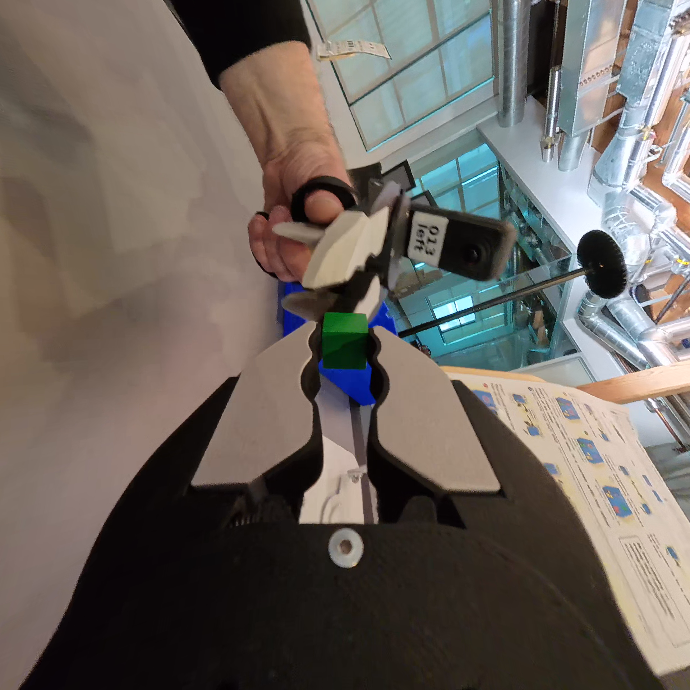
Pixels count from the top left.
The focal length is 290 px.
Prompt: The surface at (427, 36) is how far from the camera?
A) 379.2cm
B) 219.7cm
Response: A

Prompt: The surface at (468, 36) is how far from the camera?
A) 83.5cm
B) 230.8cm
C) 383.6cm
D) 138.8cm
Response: C

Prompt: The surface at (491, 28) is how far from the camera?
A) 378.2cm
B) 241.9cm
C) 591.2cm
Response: A

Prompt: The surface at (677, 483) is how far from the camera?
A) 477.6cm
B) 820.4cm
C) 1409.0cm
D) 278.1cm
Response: D

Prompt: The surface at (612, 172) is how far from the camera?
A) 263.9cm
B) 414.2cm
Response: A

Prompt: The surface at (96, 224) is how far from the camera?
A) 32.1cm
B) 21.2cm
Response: B

